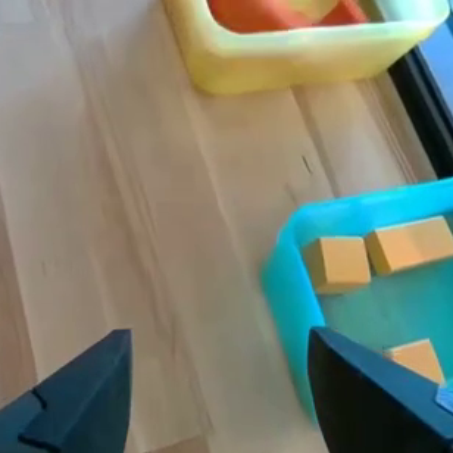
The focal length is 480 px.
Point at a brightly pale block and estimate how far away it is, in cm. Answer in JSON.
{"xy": [411, 244], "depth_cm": 32.6}
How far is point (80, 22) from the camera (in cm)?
34.7
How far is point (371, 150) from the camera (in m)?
0.37
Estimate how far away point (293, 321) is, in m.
0.27
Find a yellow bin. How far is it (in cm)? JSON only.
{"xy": [240, 63], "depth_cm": 31.2}
